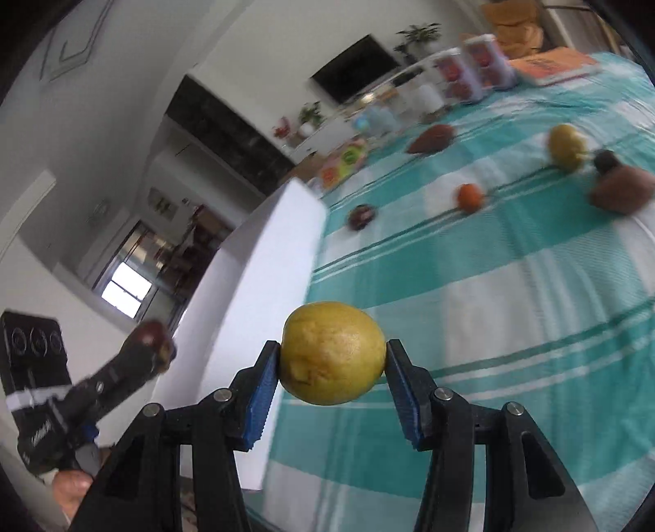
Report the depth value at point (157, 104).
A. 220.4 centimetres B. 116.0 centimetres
A. 220.4 centimetres
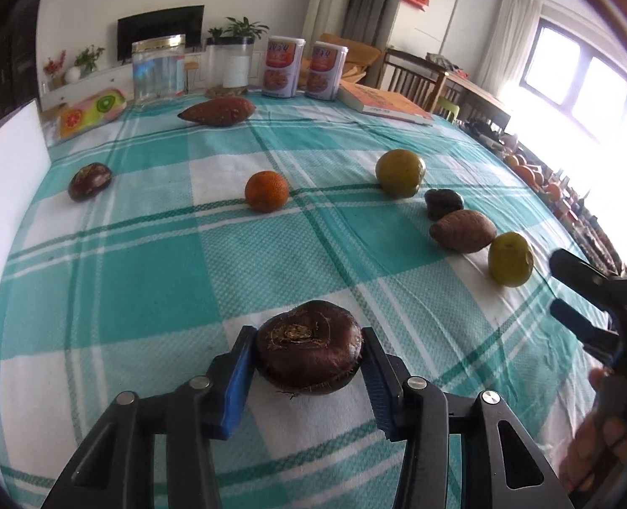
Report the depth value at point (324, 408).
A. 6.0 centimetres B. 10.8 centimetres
B. 10.8 centimetres
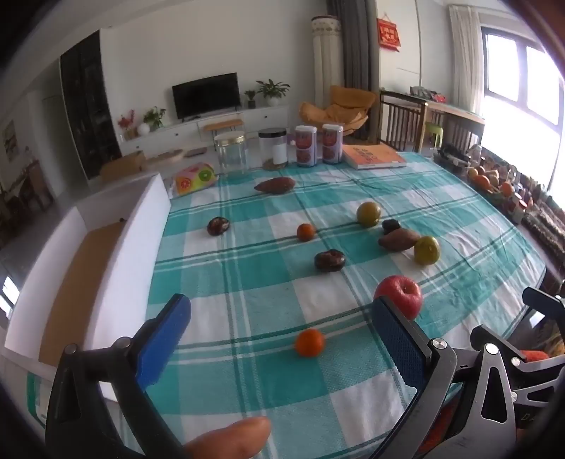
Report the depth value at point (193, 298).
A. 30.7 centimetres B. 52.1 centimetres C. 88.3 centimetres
A. 30.7 centimetres
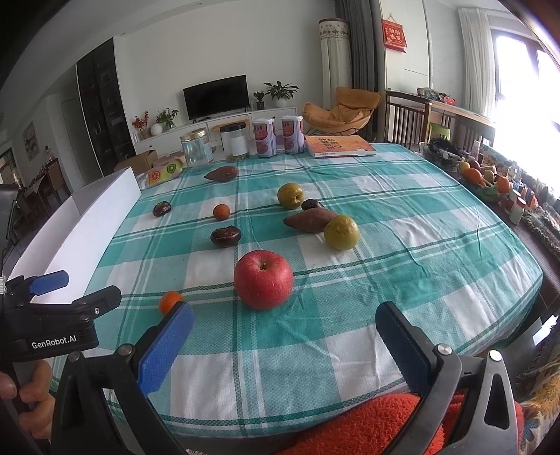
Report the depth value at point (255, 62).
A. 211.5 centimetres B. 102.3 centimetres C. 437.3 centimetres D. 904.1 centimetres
A. 211.5 centimetres
